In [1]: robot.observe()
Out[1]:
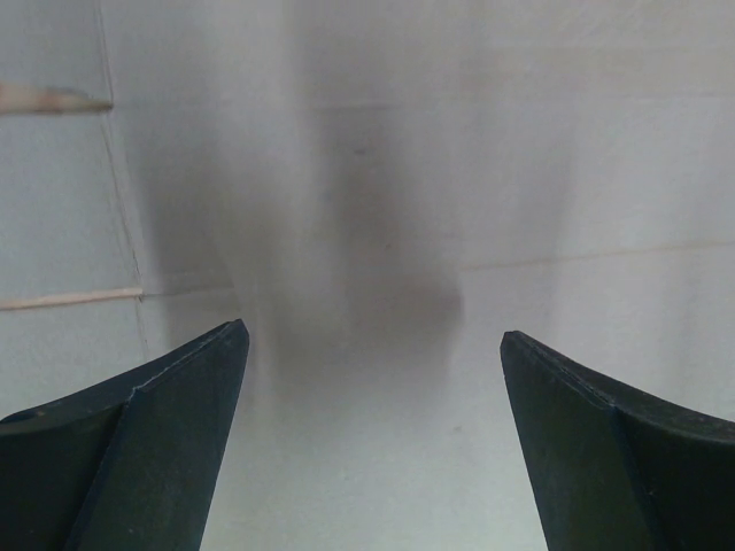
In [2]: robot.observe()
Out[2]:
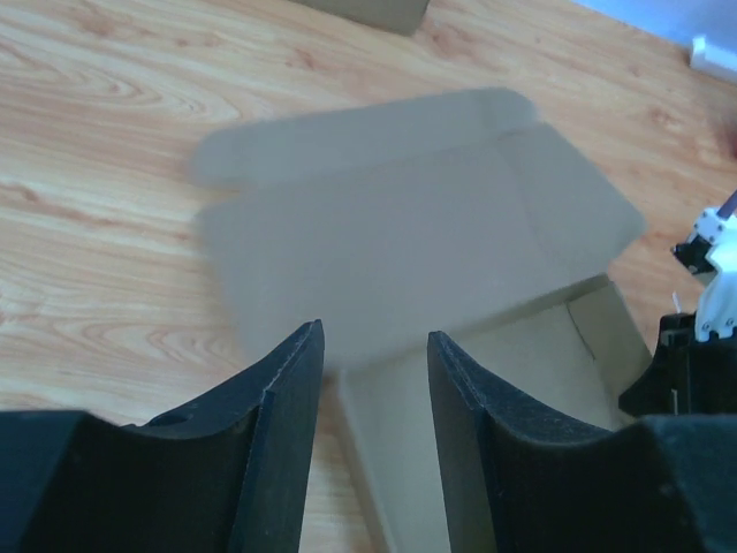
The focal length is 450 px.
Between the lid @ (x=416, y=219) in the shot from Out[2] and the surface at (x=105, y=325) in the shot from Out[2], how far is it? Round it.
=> Best guess: 27 centimeters.
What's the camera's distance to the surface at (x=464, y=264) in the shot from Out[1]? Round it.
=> The depth is 17 centimeters.
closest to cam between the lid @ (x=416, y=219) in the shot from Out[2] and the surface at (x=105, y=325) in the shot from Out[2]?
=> Pretty sure it's the surface at (x=105, y=325) in the shot from Out[2].
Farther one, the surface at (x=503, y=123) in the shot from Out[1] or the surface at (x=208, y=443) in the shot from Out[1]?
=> I think the surface at (x=503, y=123) in the shot from Out[1].
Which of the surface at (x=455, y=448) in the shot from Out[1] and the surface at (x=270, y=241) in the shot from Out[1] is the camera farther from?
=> Probably the surface at (x=455, y=448) in the shot from Out[1].
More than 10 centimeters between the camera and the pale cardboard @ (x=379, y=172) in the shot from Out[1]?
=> Yes
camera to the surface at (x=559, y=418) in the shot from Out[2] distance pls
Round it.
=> 8 centimeters or so.
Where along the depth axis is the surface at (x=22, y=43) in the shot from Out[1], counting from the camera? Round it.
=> 13 centimeters or so.
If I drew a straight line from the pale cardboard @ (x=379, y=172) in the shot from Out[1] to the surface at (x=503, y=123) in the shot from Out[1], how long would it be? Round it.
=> ~5 centimeters
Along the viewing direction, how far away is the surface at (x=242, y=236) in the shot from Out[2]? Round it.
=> Depth: 37 centimeters.
